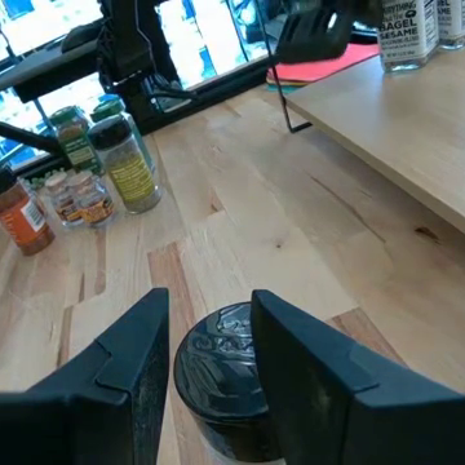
Sighting down the gripper, is the dark-lidded jar at column 224, row 362 within 4 centimetres of that line?
A. No
B. Yes
B. Yes
